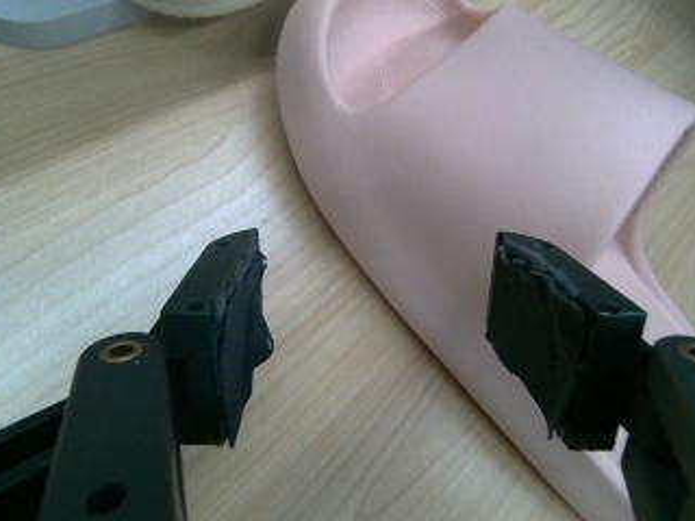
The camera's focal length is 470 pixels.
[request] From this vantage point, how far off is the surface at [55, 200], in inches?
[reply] about 5.6 inches
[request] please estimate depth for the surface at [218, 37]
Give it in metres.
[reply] about 0.185 metres
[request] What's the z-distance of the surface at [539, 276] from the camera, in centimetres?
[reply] about 8.6 centimetres
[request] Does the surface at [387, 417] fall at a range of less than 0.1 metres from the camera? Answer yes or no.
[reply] no
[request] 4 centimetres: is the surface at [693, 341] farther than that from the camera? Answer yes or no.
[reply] yes
